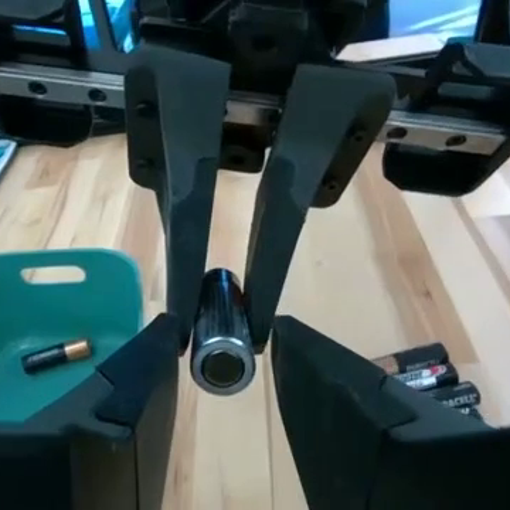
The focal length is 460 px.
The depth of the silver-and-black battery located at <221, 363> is 10 cm.
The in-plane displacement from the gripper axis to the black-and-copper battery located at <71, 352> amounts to 9 cm left and 12 cm down.
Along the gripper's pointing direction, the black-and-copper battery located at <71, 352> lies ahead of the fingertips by 19 cm.
